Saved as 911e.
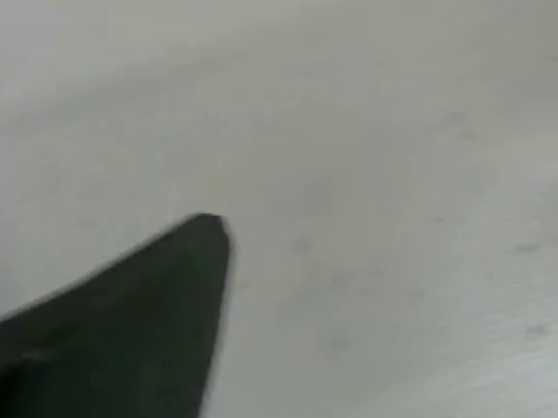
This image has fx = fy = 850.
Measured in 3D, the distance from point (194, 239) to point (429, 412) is 7.6 inches.
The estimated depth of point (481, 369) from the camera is 11.9 inches.
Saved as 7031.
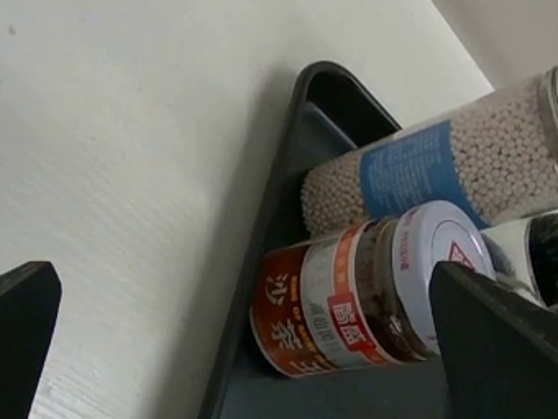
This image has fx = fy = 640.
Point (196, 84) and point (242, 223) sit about 2.8 inches from each other.
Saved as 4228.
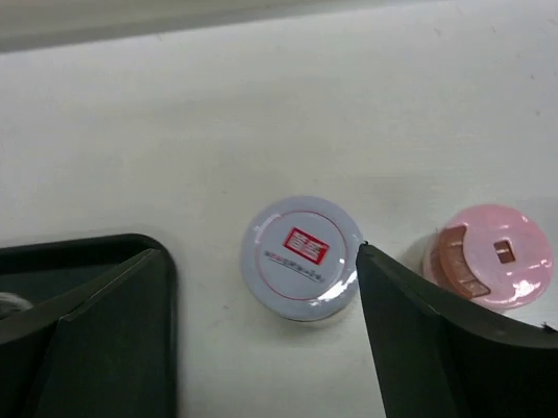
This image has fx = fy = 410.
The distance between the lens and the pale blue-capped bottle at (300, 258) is 7.8 inches.
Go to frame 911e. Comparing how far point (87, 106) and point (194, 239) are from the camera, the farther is point (87, 106).
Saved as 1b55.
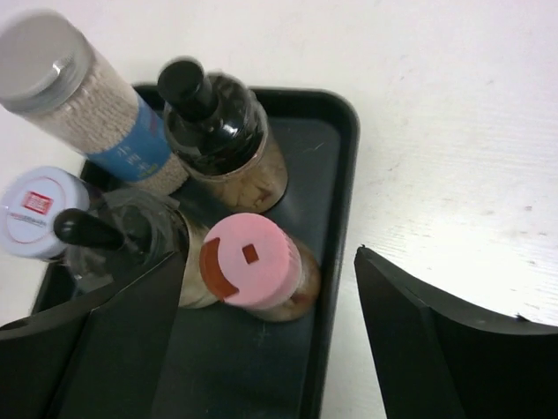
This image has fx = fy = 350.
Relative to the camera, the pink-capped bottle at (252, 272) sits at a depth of 6.7 inches.
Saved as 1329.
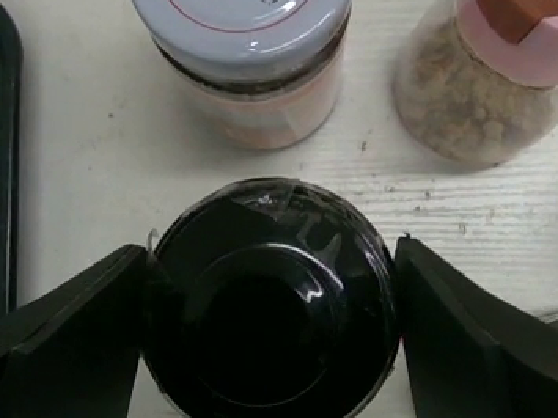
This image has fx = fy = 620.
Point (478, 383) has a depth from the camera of 3.4 inches.
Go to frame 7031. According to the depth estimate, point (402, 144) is 12.0 inches from the camera.
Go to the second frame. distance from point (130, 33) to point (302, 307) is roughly 5.7 inches
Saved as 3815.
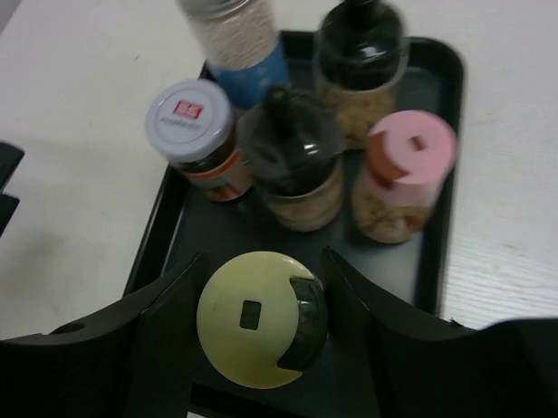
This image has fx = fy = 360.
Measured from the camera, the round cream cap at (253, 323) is 4.4 inches away.
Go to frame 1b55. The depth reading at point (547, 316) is 9.1 inches.
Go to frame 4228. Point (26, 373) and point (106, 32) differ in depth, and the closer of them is point (26, 373).
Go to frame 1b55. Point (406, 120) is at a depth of 11.6 inches.
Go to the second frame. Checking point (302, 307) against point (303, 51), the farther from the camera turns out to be point (303, 51).
